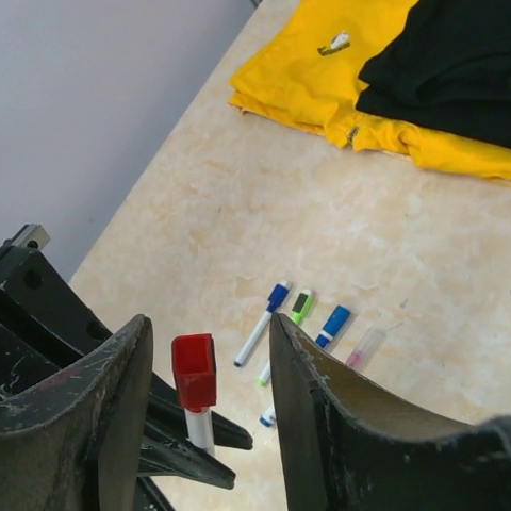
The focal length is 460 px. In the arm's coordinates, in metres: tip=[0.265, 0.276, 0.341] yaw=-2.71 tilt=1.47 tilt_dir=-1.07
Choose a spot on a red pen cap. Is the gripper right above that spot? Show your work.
Red pen cap: at (194, 346)
Going straight down, the gripper lands at: (424, 465)
Offset right in the image ≈ -0.004 m
Offset up in the image ≈ -0.009 m (as if seen from straight overhead; perspective puts the point's pixel above the landing spot)
Image right, in the arm's axes = (cos(yaw), sin(yaw)) = (cos(-2.71), sin(-2.71)) = (-0.908, -0.418)
Image up, in the arm's axes = (-sin(yaw), cos(yaw)) = (0.418, -0.908)
Move = offset right × image right + offset up × image up = -0.004 × (-0.908, -0.418) + (-0.009) × (0.418, -0.908) = (0.000, 0.010) m
Goal = tip + move = (0.265, 0.276) + (0.000, 0.010) = (0.265, 0.286) m
Distance to move = √(0.000² + 0.010²) = 0.010 m
Lined up (within 0.02 m)? 0.010 < 0.02, so yes
